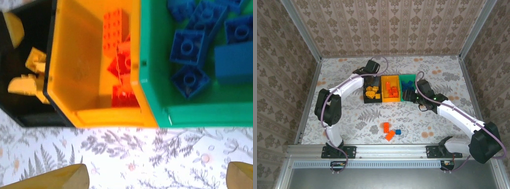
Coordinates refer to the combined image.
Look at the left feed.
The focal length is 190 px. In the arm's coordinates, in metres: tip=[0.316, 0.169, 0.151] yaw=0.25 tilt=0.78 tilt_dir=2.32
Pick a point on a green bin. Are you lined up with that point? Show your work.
Green bin: at (217, 114)
Where the gripper would land if lowered straight down: (208, 154)
Gap right in the picture ≈ 0.019 m
Gap up in the picture ≈ 0.038 m
Picture right, in the arm's axes = (cos(yaw), sin(yaw)) = (cos(0.25), sin(0.25)) = (0.969, 0.247)
Picture up, in the arm's axes = (-sin(yaw), cos(yaw)) = (-0.247, 0.969)
Move = gap right × picture right + gap up × picture up = 0.019 × (0.969, 0.247) + 0.038 × (-0.247, 0.969) = (0.009, 0.042) m
New position = tip + move = (0.316, 0.169) + (0.009, 0.042) = (0.325, 0.211) m
Distance to move = √(0.009² + 0.042²) = 0.043 m
Lined up (within 0.02 m)? 0.043 ≥ 0.02, so no
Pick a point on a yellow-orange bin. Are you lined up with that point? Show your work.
Yellow-orange bin: at (80, 54)
Where the gripper would land if lowered straight down: (208, 154)
Gap right in the picture ≈ -0.150 m
Gap up in the picture ≈ 0.131 m
Picture right, in the arm's axes = (cos(yaw), sin(yaw)) = (cos(0.25), sin(0.25)) = (0.969, 0.247)
Picture up, in the arm's axes = (-sin(yaw), cos(yaw)) = (-0.247, 0.969)
Move = gap right × picture right + gap up × picture up = -0.150 × (0.969, 0.247) + 0.131 × (-0.247, 0.969) = (-0.178, 0.090) m
New position = tip + move = (0.316, 0.169) + (-0.178, 0.090) = (0.138, 0.259) m
Distance to move = √((-0.178)² + 0.090²) = 0.199 m
Lined up (within 0.02 m)? 0.199 ≥ 0.02, so no
